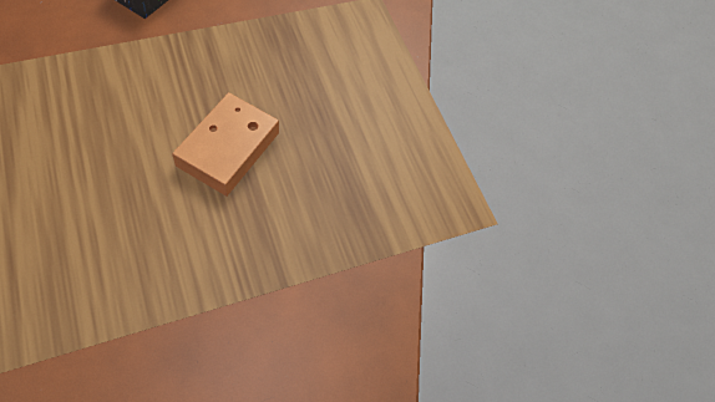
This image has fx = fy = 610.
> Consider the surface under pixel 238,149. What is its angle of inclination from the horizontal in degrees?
approximately 0°
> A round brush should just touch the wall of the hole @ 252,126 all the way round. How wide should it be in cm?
approximately 0.8 centimetres
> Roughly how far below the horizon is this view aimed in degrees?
approximately 61°
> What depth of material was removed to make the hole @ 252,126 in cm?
approximately 0.7 centimetres
